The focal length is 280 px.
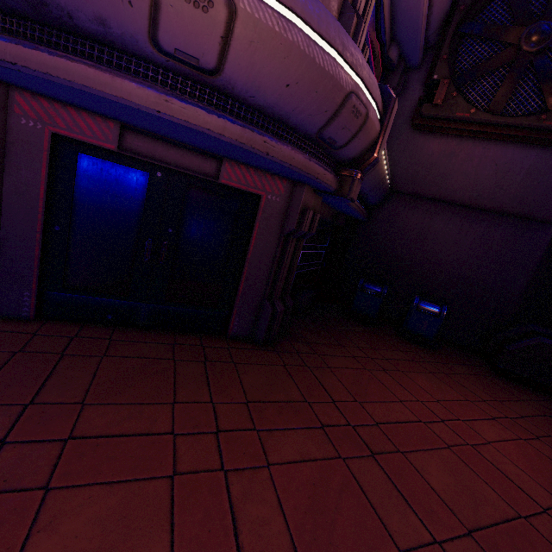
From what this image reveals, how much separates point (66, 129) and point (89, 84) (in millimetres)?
1282

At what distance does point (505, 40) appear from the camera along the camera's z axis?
692cm

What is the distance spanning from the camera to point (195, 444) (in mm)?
2715

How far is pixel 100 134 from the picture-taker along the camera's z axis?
3.58 m

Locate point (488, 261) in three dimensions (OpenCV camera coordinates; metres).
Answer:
(6.21, -0.42, 8.06)

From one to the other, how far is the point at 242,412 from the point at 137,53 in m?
3.91

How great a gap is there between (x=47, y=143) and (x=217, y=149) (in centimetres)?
209

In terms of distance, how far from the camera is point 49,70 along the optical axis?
2.50m

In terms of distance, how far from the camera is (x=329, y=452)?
10.1ft

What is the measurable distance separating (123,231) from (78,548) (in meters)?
3.49

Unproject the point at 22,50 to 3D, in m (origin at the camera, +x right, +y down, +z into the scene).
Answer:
(-2.25, -2.00, 2.45)

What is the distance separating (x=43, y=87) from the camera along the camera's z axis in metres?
2.87

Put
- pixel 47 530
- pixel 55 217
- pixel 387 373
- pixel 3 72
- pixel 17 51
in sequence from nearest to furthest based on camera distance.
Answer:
pixel 47 530 < pixel 17 51 < pixel 3 72 < pixel 55 217 < pixel 387 373

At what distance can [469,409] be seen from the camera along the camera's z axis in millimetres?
4891

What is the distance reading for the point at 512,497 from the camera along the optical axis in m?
3.17

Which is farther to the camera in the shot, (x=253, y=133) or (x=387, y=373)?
(x=387, y=373)

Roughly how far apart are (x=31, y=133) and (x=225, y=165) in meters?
2.36

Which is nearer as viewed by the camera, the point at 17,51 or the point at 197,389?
the point at 17,51

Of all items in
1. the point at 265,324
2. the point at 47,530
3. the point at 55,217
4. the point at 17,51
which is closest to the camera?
the point at 47,530

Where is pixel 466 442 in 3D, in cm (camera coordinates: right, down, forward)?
(271, 237, 394)

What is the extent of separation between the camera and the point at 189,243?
14.6ft

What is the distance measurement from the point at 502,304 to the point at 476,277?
100 cm

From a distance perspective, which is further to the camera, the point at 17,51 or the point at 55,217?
the point at 55,217
